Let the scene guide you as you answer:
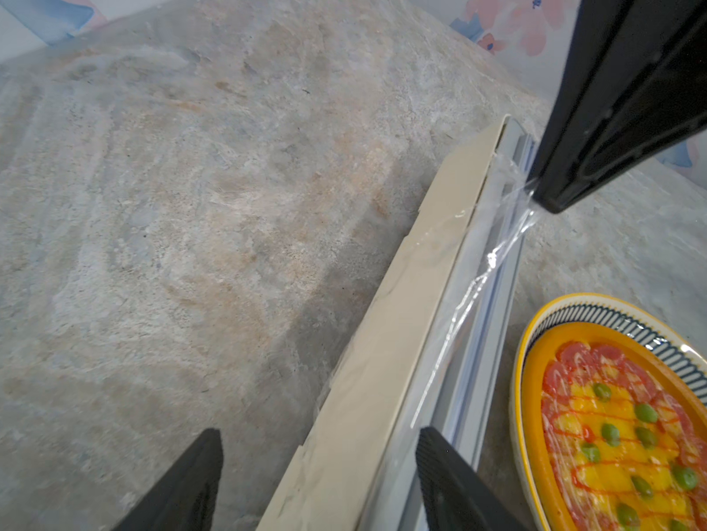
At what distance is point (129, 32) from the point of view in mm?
257

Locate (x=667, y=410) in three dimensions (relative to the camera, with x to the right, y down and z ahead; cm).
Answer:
(22.0, 9.6, 23.4)

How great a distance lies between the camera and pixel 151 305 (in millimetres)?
165

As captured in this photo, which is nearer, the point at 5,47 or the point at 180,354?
the point at 180,354

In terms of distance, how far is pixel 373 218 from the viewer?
0.25m

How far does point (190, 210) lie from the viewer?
0.20m

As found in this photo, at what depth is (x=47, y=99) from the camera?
0.20 metres

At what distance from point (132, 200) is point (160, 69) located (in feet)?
0.45

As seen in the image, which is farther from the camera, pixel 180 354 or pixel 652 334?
pixel 652 334

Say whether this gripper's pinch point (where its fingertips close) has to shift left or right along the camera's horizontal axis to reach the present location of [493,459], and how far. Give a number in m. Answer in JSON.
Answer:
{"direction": "right", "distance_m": 0.097}

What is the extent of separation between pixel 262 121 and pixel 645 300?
0.40 meters

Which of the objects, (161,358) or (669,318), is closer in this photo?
(161,358)

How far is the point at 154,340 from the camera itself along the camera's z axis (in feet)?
0.52

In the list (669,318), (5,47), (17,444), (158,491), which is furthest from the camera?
(669,318)

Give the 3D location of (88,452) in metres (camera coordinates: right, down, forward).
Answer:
(-0.127, 0.084, 0.127)

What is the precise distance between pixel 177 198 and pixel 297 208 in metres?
0.09

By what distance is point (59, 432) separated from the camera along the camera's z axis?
0.13 metres

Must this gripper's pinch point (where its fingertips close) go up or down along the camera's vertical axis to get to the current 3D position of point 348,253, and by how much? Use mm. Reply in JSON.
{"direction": "up", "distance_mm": 60}

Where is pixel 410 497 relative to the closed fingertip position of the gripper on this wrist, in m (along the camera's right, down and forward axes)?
(0.031, 0.029, 0.018)

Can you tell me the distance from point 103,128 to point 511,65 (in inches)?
23.21

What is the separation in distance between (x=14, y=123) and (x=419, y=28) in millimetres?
479

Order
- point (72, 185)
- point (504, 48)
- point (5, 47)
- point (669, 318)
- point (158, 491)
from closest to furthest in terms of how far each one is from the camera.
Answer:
point (158, 491) → point (72, 185) → point (5, 47) → point (669, 318) → point (504, 48)

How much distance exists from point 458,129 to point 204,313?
327 mm

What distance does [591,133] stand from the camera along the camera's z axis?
111 millimetres

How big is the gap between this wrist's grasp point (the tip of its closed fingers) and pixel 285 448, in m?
0.08

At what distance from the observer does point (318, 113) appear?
0.955ft

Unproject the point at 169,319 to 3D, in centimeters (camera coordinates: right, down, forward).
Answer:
(-11.0, 3.0, 16.5)
